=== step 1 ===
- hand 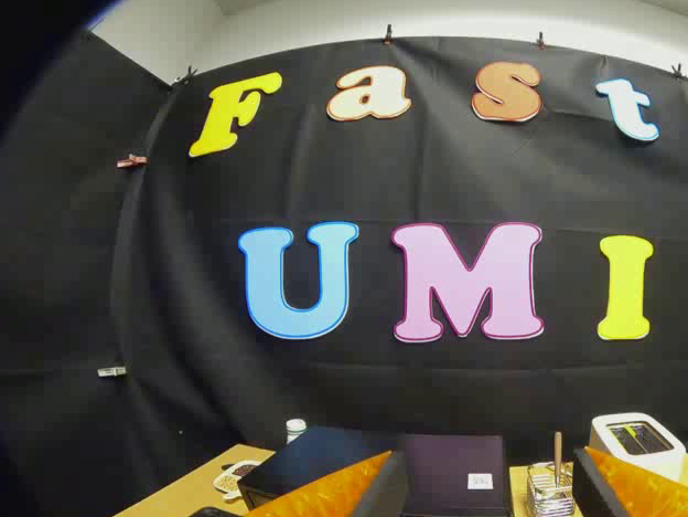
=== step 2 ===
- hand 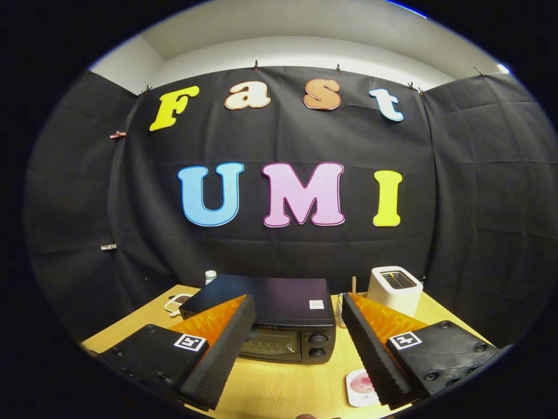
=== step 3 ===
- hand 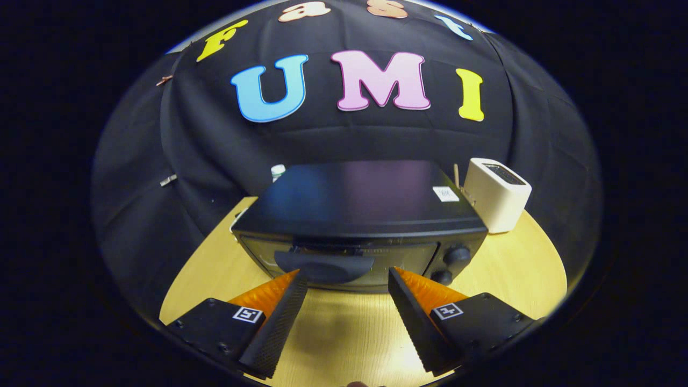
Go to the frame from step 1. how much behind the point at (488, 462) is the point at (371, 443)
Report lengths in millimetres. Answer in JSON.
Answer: {"result_mm": 112}
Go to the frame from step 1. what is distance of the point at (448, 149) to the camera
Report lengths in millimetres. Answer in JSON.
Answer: {"result_mm": 887}
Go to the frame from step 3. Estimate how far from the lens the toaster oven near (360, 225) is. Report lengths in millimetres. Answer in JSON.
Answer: {"result_mm": 188}
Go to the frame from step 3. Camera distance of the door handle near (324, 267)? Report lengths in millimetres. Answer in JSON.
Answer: {"result_mm": 180}
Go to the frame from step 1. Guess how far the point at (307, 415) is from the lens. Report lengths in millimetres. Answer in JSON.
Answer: {"result_mm": 861}
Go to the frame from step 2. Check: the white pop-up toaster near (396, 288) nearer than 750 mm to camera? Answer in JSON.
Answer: {"result": true}
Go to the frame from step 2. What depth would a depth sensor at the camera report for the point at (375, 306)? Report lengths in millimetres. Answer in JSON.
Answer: {"result_mm": 103}
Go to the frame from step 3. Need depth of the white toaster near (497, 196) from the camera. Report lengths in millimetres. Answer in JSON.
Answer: {"result_mm": 322}
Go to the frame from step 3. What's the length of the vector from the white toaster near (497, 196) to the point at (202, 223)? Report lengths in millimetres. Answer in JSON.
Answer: {"result_mm": 1186}
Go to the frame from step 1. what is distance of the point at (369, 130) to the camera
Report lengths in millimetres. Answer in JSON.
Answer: {"result_mm": 953}
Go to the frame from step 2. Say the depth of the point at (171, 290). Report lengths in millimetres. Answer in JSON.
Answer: {"result_mm": 710}
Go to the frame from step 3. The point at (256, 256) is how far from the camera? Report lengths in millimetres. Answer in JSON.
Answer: {"result_mm": 229}
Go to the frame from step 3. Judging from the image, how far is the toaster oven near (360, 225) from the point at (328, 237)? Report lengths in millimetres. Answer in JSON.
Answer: {"result_mm": 36}
